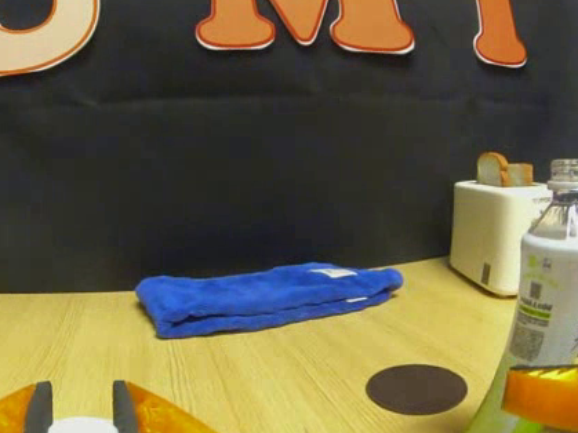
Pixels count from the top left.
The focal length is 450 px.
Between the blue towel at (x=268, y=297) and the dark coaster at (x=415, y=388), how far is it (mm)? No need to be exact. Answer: 256 millimeters
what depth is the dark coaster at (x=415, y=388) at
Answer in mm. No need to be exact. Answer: 383 millimeters
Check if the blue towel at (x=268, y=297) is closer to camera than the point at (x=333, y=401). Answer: no
